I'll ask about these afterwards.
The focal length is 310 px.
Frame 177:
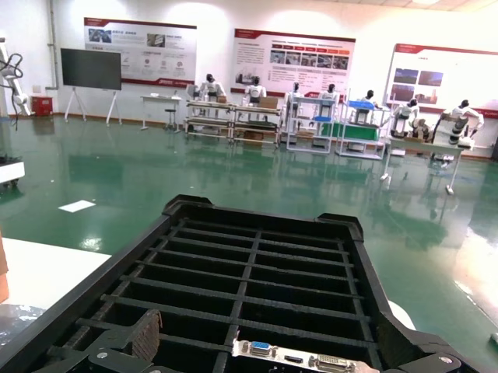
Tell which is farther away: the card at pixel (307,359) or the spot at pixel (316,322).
The spot at pixel (316,322)
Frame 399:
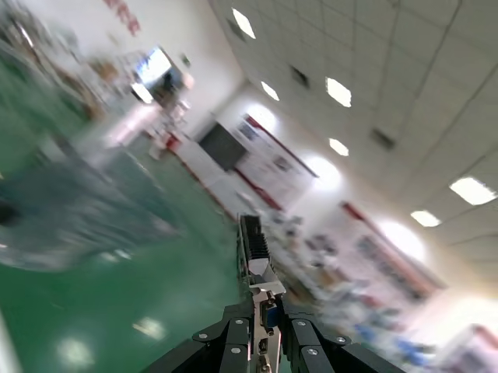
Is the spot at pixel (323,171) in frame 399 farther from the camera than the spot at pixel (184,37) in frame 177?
Yep
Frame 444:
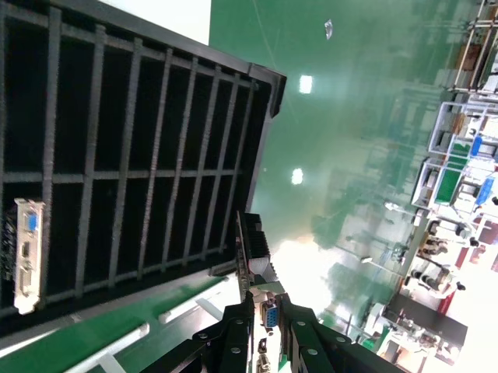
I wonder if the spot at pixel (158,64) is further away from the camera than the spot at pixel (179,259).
Nope
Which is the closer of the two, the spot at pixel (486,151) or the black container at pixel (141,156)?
The black container at pixel (141,156)
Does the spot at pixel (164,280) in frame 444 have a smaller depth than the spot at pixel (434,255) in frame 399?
Yep
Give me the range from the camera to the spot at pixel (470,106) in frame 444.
About 5.54 m
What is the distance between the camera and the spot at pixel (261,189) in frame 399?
About 7.15 m
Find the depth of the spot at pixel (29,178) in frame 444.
About 0.28 m
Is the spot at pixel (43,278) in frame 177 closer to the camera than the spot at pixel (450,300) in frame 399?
Yep
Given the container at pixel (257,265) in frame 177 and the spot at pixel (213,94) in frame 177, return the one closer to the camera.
The container at pixel (257,265) in frame 177
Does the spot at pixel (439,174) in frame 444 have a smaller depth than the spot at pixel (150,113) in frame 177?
Yep
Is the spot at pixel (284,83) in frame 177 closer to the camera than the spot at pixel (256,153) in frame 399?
Yep
